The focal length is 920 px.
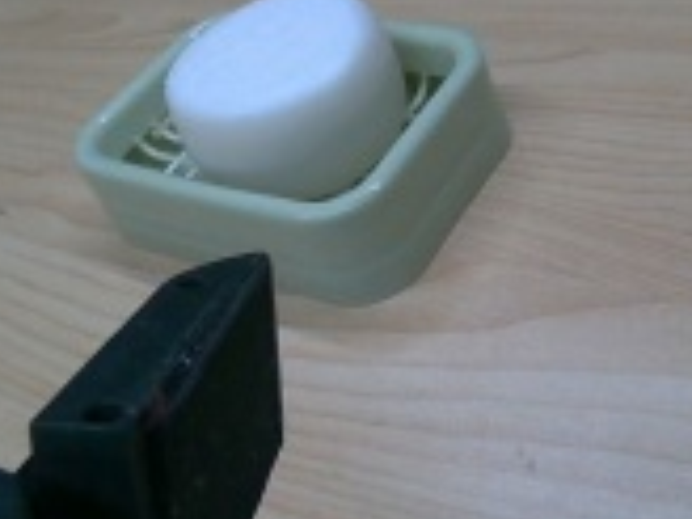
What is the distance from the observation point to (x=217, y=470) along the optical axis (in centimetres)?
8.2

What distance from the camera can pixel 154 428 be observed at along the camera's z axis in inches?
2.83

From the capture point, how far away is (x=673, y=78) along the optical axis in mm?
276

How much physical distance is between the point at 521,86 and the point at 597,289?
0.095 m

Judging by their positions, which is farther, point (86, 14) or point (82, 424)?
point (86, 14)

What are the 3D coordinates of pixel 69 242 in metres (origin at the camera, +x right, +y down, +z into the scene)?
(-0.091, -0.006, 0.328)

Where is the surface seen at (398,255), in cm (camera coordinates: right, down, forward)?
(1.5, -0.1, 25.0)

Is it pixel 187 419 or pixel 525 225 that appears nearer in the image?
pixel 187 419

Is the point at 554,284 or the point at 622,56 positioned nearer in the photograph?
the point at 554,284

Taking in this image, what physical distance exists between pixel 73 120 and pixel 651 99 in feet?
0.755

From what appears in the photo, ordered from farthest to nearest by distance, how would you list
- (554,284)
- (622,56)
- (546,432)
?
(622,56), (554,284), (546,432)

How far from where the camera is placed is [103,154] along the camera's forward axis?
0.303 m

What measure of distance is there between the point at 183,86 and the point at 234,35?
0.023 m

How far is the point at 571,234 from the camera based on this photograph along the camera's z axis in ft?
0.808

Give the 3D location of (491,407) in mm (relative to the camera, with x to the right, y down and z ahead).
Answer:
(36, 36, 219)

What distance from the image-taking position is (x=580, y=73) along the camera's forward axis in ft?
0.963

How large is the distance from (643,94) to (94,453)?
0.798 feet

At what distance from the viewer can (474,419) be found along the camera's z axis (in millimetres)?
218

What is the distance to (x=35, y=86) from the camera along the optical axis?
1.376 feet

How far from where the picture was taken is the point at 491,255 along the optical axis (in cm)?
25.2

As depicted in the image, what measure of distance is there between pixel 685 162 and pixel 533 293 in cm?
6.0

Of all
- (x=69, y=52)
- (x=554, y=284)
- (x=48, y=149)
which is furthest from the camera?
(x=69, y=52)
